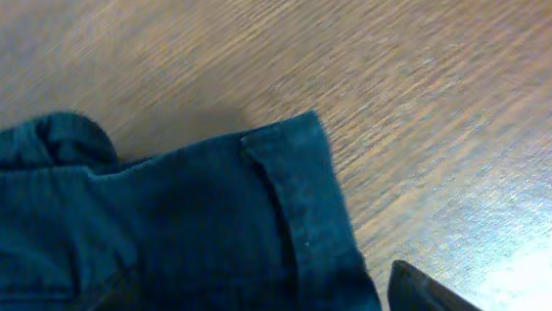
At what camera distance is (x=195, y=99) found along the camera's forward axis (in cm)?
14.5

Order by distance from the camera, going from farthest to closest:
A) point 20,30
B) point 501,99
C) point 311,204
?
point 20,30
point 501,99
point 311,204

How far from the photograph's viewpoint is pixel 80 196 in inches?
4.90

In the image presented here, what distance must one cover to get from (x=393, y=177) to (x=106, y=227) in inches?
4.36

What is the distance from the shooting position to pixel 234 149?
0.115m

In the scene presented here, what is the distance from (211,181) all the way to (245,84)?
0.164 ft

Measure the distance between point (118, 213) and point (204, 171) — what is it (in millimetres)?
37

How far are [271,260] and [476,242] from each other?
76 mm

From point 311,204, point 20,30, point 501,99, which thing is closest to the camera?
point 311,204

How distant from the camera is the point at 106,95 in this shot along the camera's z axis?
0.490 feet

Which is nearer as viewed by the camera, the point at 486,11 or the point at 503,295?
the point at 503,295

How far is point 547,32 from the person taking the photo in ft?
0.457

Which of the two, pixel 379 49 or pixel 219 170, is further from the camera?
pixel 379 49

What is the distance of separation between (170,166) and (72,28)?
0.099 meters

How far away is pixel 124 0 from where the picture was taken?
16.1cm

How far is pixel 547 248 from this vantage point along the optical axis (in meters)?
0.120

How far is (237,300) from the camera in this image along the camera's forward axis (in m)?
0.112

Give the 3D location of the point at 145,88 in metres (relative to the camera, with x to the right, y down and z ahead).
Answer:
(-0.059, -0.030, 0.149)

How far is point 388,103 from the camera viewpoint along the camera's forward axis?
5.42 inches

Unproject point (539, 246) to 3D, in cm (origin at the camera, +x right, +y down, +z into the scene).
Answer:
(9.5, 3.3, 12.0)

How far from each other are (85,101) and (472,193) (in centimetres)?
16.8

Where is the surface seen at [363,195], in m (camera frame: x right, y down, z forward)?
(0.034, 0.016, 0.130)
